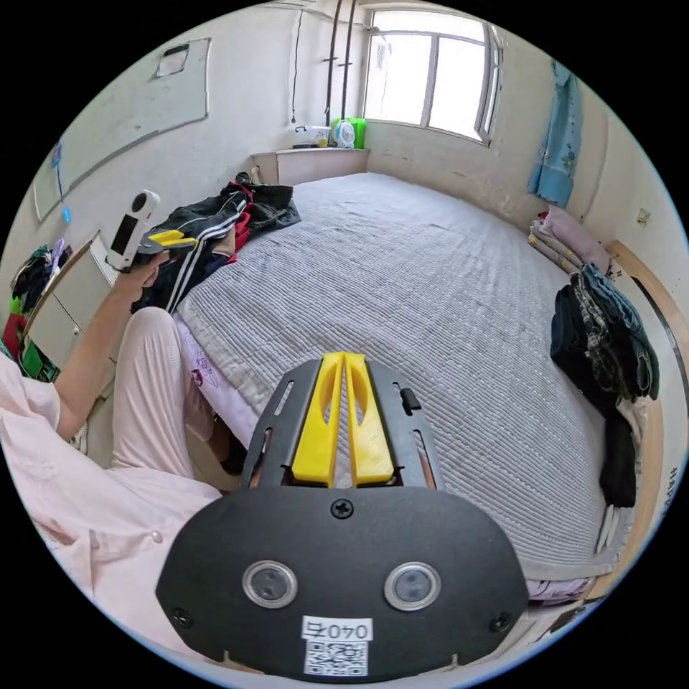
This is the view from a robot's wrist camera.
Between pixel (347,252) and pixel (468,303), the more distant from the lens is pixel (347,252).
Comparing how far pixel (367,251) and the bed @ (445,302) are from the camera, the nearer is the bed @ (445,302).
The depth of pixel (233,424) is 282 mm.
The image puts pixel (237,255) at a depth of 506 mm.
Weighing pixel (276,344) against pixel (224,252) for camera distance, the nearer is pixel (276,344).
